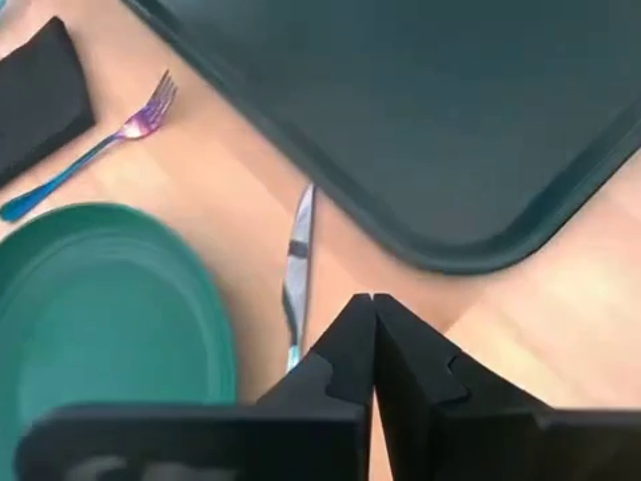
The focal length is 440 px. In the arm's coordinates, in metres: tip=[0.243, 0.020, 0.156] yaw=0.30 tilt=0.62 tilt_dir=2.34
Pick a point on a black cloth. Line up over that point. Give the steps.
Black cloth: at (3, 122)
Going straight down, the gripper lands at: (431, 319)
Offset right in the image ~ -0.363 m
Offset up in the image ~ 0.173 m
Image right, in the arm's axes = (cos(yaw), sin(yaw)) = (cos(0.30), sin(0.30)) = (0.955, 0.296)
Image up, in the arm's axes = (-sin(yaw), cos(yaw)) = (-0.296, 0.955)
Move = offset right * image right + offset up * image up = -0.363 * (0.955, 0.296) + 0.173 * (-0.296, 0.955) = (-0.398, 0.058) m
Goal = tip + move = (0.243, 0.020) + (-0.398, 0.058) = (-0.155, 0.078) m
Length of the move = sqrt((-0.398)**2 + 0.058**2) = 0.402 m
Already lined up (within 0.02 m)? 0.402 >= 0.02, so no
